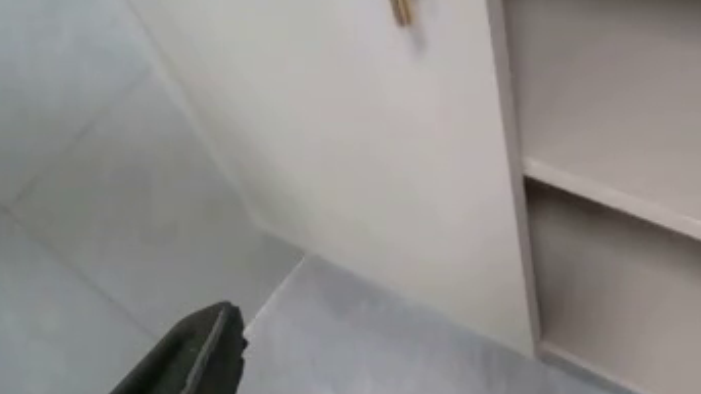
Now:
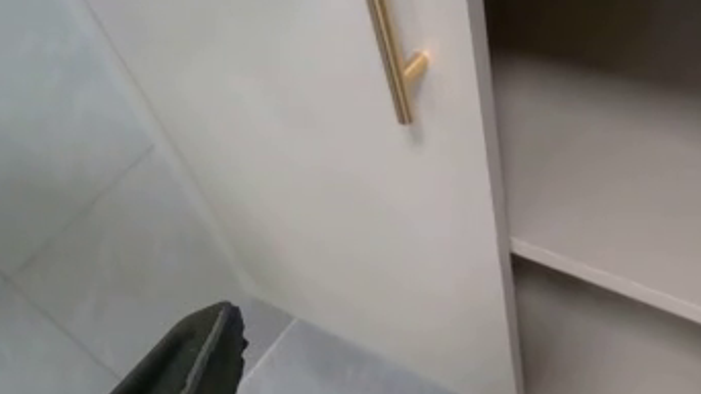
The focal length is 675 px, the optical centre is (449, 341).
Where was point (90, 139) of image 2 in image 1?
[83, 60]
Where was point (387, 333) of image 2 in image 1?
[398, 267]
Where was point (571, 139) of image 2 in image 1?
[591, 52]
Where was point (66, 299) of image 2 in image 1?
[68, 230]
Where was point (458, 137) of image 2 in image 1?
[463, 43]
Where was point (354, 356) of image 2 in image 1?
[367, 291]
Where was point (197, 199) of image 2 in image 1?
[199, 125]
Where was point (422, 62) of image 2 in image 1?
out of view
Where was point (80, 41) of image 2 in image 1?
out of view
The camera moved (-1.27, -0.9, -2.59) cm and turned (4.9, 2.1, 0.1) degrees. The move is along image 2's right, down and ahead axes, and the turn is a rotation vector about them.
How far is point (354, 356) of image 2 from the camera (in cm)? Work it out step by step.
Match in image 1: (367, 291)
Lens distortion: small
With the camera's turn undone = (367, 291) rotated by (-4.9, -2.1, -0.1) degrees = (342, 349)
Shift in x = 342 - 354 = -12 px
Pixels from centre = 342 - 449 = -107 px
Depth = (focal length × move right - pixels from centre × move ahead) / shift = (675 × (-1.27) - (-107) × (-2.59)) / (-12) = (-857.25 - 277.13) / (-12) = -1134.38 / (-12) = 94.5 cm
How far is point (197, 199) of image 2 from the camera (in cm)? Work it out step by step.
Match in image 1: (199, 125)
Lens distortion: small
With the camera's turn undone = (199, 125) rotated by (-4.9, -2.1, -0.1) degrees = (176, 185)
Shift in x = 176 - 197 = -21 px
Pixels from centre = 176 - 449 = -273 px
Depth = (focal length × move right - pixels from centre × move ahead) / shift = (675 × (-1.27) - (-273) × (-2.59)) / (-21) = (-857.25 - 707.07) / (-21) = -1564.32 / (-21) = 74.5 cm
